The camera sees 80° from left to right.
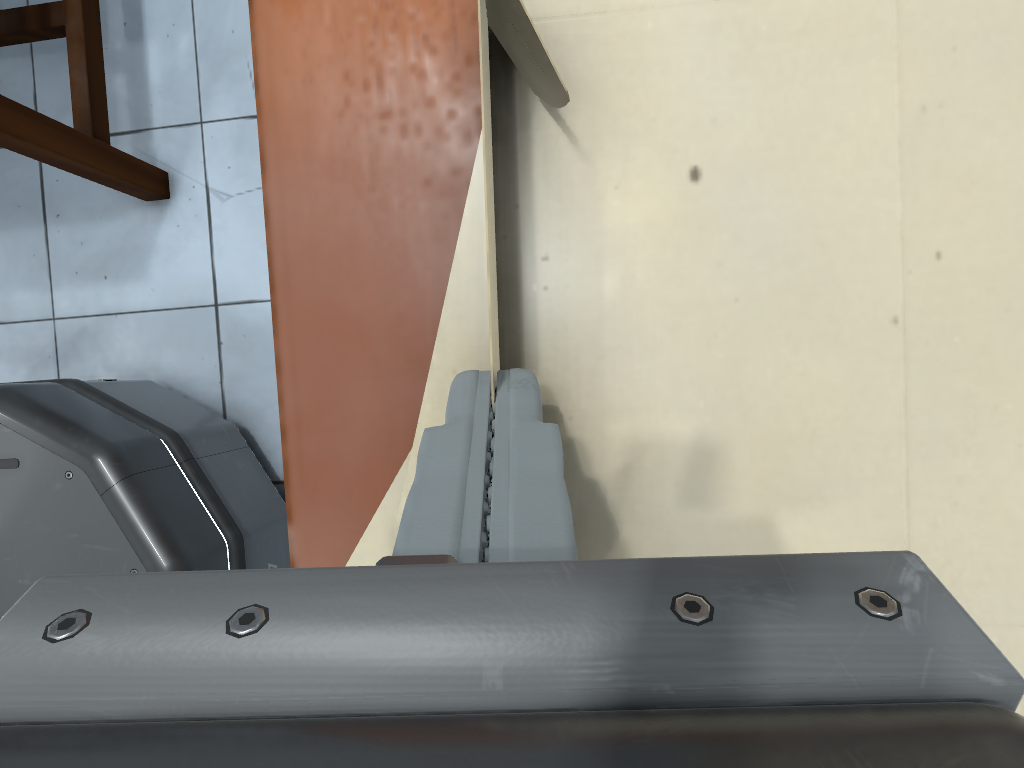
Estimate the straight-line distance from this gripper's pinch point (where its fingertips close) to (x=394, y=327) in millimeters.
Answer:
50

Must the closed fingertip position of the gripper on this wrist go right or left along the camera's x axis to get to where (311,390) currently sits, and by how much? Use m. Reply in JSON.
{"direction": "left", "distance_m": 0.061}

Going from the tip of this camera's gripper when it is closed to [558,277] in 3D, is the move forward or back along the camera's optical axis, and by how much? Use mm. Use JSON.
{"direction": "forward", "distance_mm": 20}

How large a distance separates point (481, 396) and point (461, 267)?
0.059 metres

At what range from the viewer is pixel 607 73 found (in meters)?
0.181

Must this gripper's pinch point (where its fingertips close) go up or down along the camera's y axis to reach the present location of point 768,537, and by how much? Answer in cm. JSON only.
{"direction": "down", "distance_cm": 4.0}

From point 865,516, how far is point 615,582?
0.138 metres

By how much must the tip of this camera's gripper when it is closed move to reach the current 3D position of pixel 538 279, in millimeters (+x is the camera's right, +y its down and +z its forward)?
(12, -37, 21)

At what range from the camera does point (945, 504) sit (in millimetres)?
173

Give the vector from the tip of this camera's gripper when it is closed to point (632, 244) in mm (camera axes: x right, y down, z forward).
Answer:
(40, -47, 17)

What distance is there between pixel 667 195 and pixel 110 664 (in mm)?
169

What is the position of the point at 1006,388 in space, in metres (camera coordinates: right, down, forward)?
(0.139, 0.001, 0.171)

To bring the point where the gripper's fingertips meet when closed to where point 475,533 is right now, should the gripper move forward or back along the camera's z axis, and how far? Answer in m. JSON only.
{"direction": "back", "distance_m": 0.063}

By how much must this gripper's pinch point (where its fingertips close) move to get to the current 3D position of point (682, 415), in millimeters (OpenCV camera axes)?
(55, 4, 17)

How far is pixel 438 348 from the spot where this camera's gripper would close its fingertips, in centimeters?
3.6

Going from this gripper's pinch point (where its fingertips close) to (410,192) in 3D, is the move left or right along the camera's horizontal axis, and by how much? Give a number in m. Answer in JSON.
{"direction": "left", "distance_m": 0.028}

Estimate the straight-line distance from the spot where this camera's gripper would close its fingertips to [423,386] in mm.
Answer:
38

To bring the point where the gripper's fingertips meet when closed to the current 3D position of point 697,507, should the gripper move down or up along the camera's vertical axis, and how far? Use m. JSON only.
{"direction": "down", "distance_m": 0.032}

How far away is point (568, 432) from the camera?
185mm

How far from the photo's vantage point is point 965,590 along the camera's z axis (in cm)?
17.3
